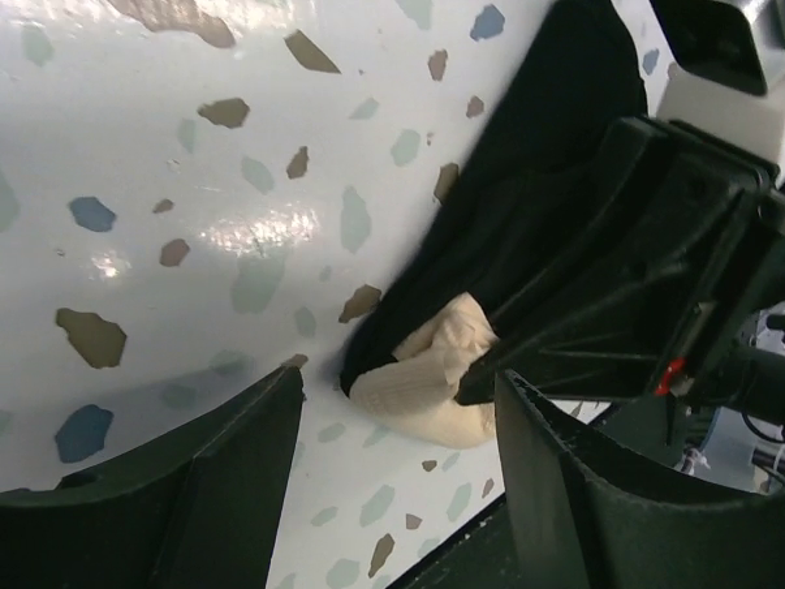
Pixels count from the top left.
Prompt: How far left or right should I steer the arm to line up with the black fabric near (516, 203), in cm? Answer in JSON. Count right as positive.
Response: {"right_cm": 4.6}

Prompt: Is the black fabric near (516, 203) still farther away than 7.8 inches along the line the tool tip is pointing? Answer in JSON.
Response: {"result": false}

